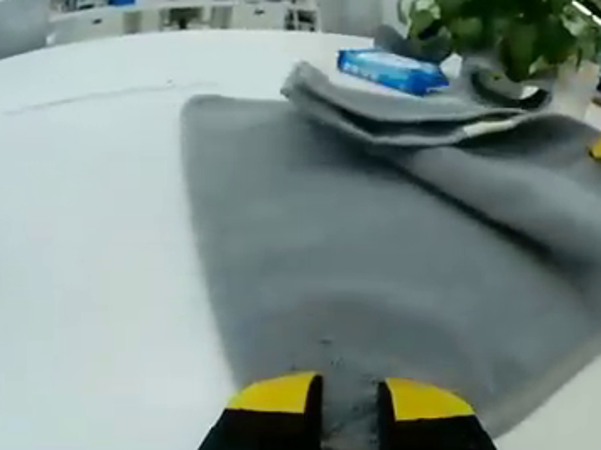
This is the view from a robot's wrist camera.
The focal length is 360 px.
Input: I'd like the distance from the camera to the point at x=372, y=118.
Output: 9.5 inches or so.
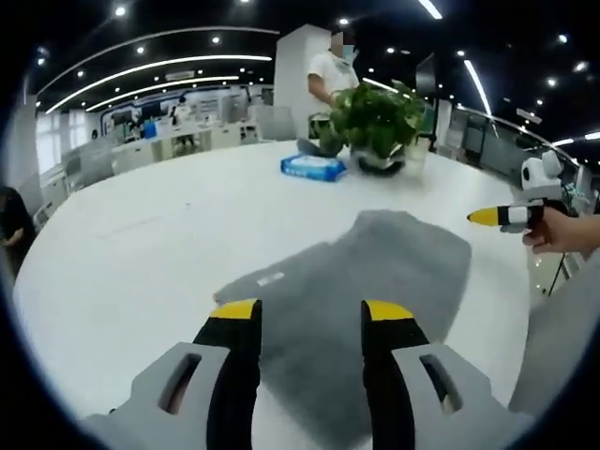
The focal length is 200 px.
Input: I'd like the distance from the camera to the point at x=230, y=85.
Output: 176.9 inches or so.
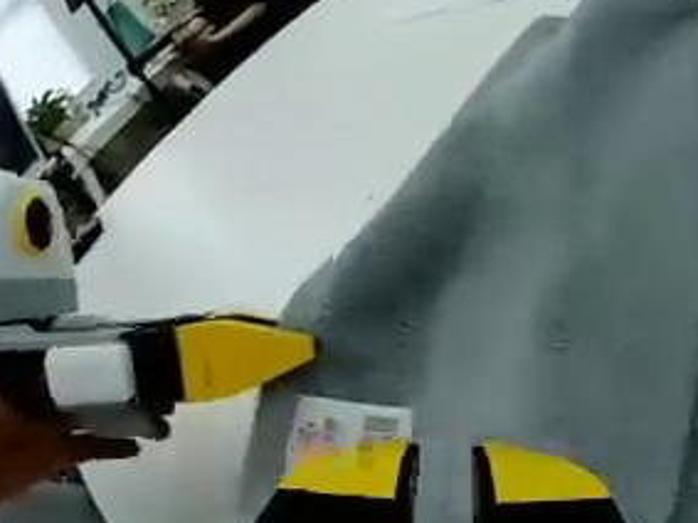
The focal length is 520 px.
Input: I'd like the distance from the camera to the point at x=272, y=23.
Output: 81.9 inches or so.
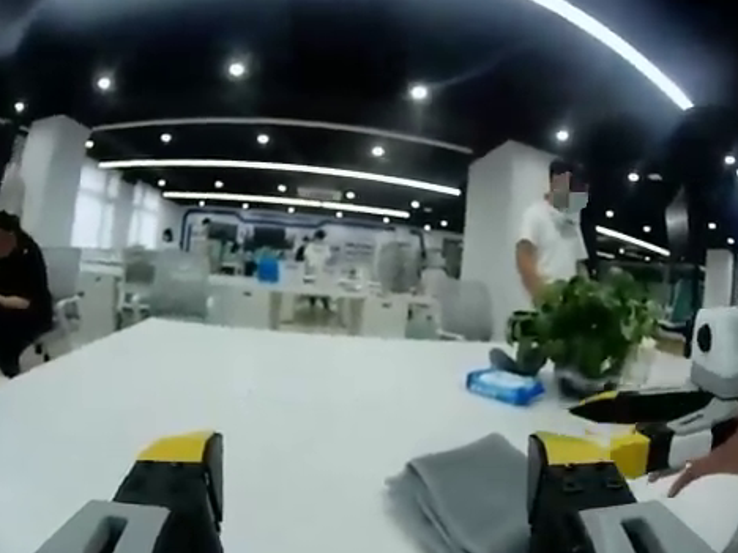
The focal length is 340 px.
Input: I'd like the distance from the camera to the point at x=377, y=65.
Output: 113.1 inches or so.
